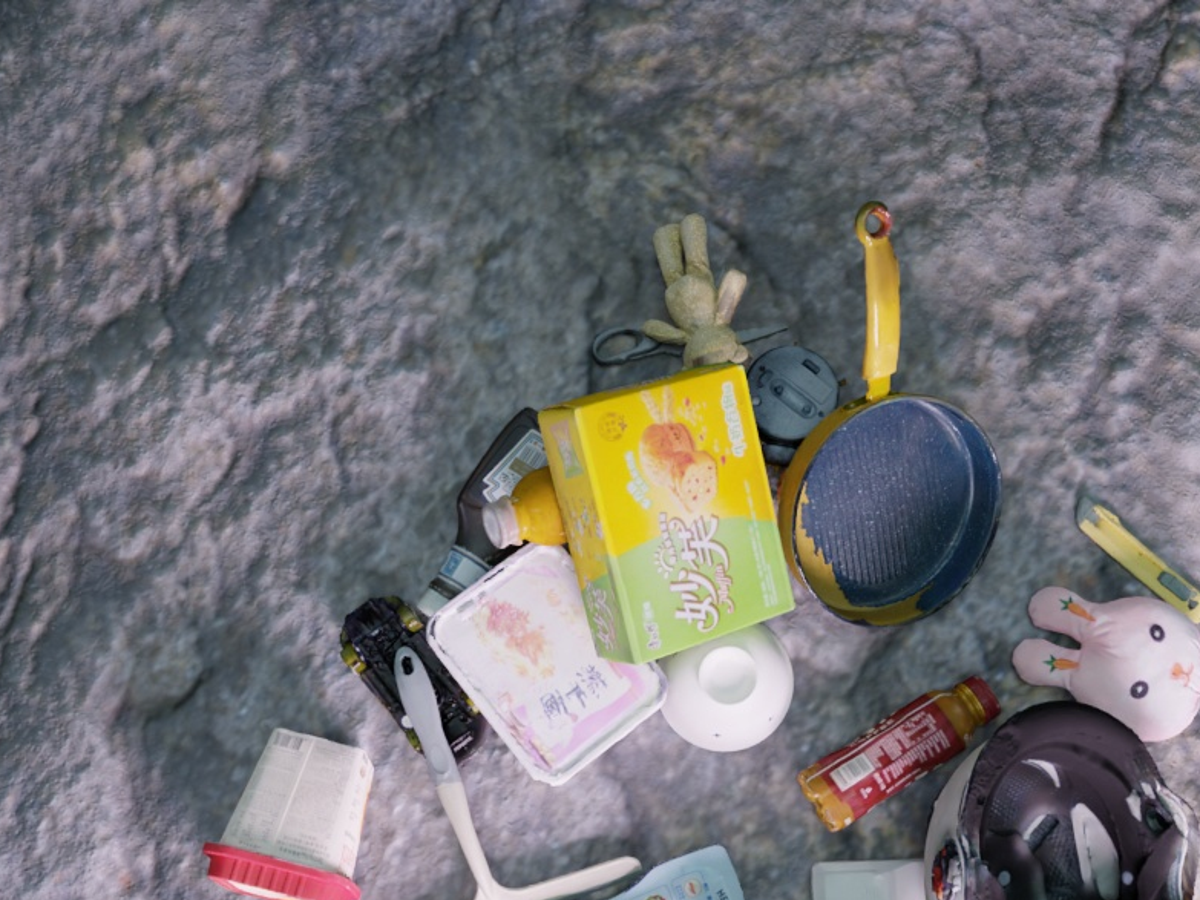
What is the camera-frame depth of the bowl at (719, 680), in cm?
116.8
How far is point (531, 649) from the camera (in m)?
1.130
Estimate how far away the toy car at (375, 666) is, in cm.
116.7
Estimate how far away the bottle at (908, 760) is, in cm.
116.7
